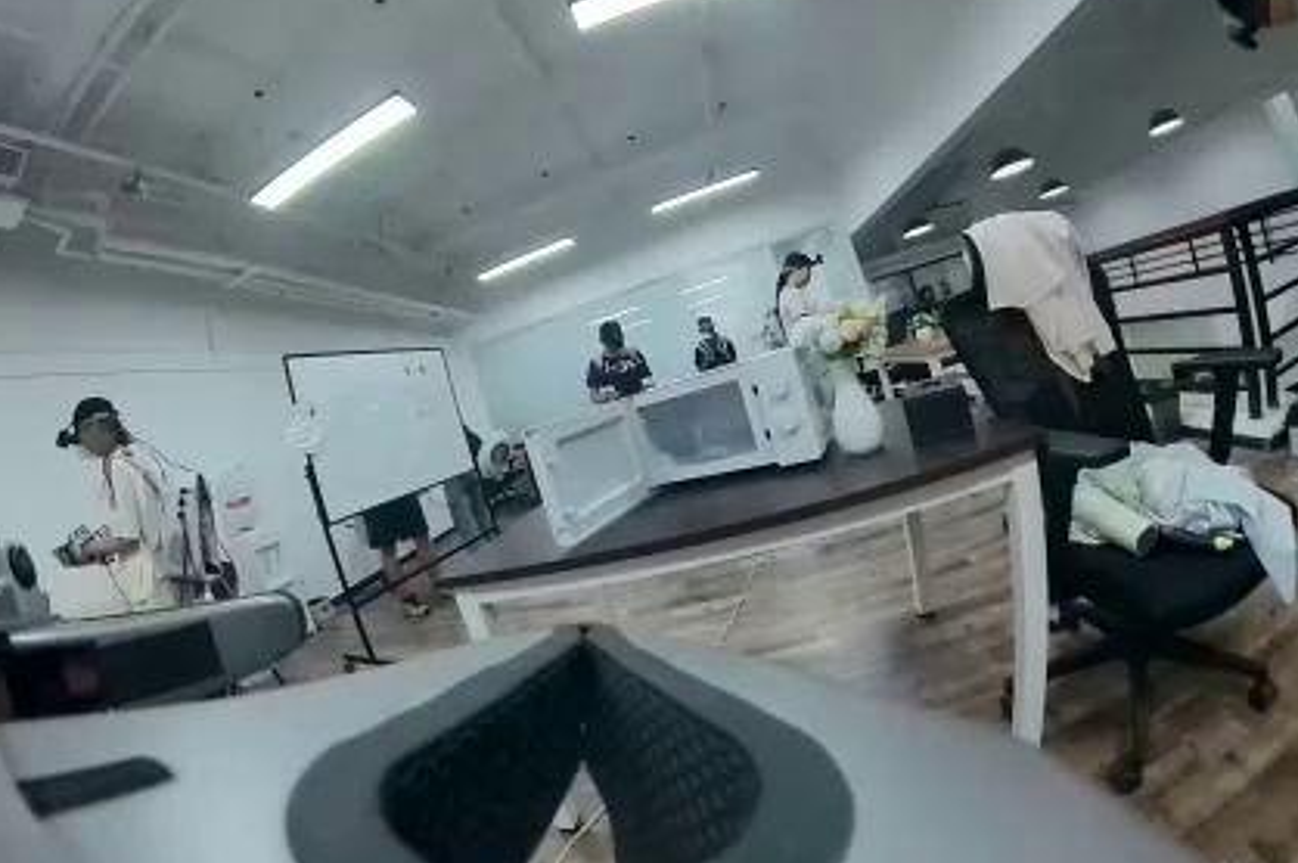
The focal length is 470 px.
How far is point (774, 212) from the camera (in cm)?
533.0
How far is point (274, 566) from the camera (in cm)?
300.2
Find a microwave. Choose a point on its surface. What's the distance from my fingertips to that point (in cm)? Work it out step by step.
Where the fingertips would meet: at (558, 619), depth ≈ 10.7 cm
Microwave: at (753, 414), depth ≈ 102.7 cm
Ahead = object depth - fingertip depth = 102.7 - 10.7 = 92.0 cm
Right of the fingertips ≈ 38.3 cm
Down from the fingertips ≈ -1.9 cm
Distance = sqrt(ahead^2 + right^2 + down^2) = sqrt(92.0^2 + 38.3^2 + (-1.9)^2) = 99.7 cm
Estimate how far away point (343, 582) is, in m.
2.170
